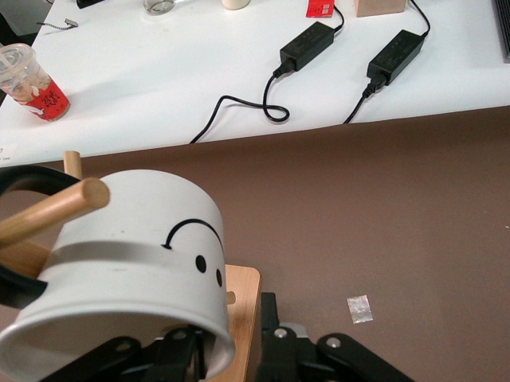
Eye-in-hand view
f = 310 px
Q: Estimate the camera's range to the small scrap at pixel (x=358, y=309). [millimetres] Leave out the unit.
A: 372
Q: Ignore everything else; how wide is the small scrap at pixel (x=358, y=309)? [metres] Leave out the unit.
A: 0.024
